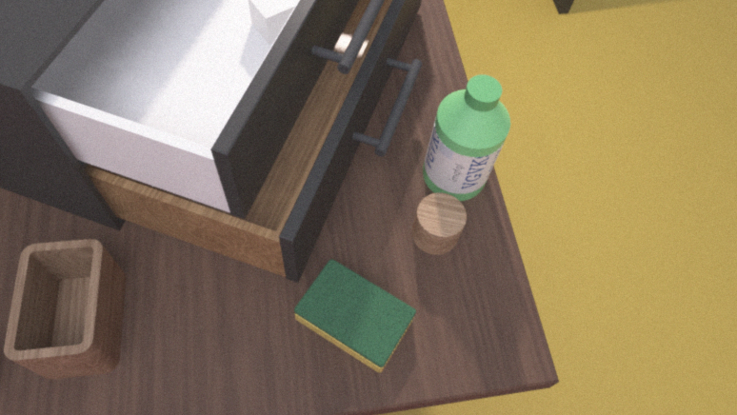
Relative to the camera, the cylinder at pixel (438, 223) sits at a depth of 53.5 cm.
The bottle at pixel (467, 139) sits 50.9 cm from the camera.
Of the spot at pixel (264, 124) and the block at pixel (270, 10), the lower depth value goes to the spot at pixel (264, 124).
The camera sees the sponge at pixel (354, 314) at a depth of 50.5 cm.
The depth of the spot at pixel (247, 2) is 56.1 cm.
